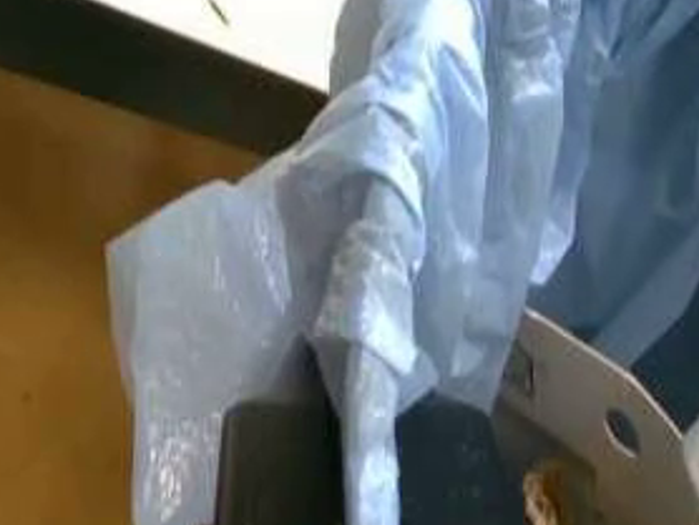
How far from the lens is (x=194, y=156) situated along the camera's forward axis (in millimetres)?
1328

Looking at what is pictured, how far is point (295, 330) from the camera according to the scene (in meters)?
0.121

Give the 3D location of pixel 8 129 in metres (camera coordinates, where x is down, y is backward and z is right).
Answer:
(-0.144, -1.153, -0.491)

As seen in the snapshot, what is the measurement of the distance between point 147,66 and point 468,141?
173 mm

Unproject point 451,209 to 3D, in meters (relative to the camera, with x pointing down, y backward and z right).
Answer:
(-0.006, -0.127, 0.015)

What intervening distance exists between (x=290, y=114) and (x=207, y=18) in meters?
0.039

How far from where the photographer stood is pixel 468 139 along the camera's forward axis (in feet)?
0.421

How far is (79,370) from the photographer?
103.8 cm

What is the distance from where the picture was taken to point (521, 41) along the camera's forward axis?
0.140 metres

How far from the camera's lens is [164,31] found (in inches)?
10.45

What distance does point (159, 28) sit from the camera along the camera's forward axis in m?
0.265

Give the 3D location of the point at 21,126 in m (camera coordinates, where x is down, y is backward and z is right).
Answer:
(-0.148, -1.169, -0.478)

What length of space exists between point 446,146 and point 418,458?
0.119 ft

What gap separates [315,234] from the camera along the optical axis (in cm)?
12.0

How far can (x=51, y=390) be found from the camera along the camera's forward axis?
3.289ft
